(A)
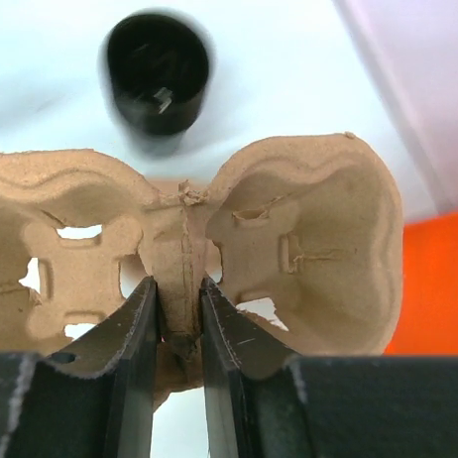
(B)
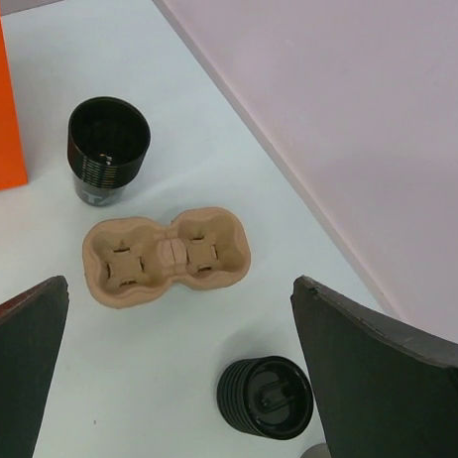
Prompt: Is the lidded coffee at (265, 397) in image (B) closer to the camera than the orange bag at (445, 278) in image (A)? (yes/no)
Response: no

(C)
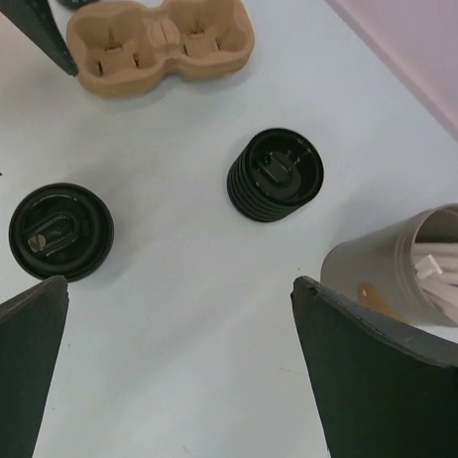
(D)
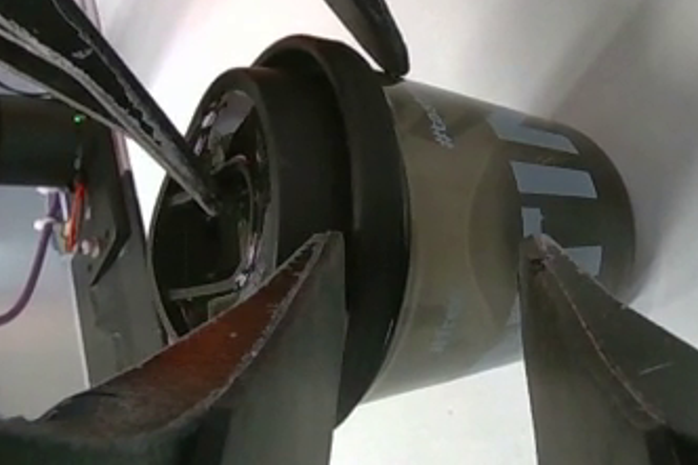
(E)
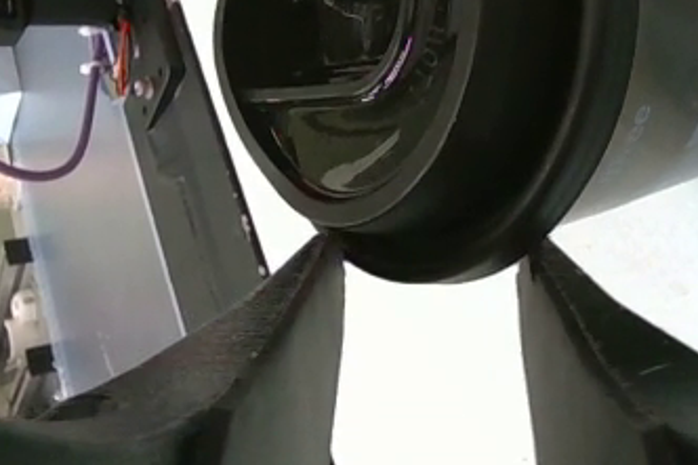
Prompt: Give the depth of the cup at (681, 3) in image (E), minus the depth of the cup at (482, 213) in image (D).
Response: -4.6 cm

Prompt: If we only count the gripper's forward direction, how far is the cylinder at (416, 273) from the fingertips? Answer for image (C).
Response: 9.5 cm

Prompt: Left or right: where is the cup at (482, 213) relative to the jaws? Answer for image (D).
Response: right

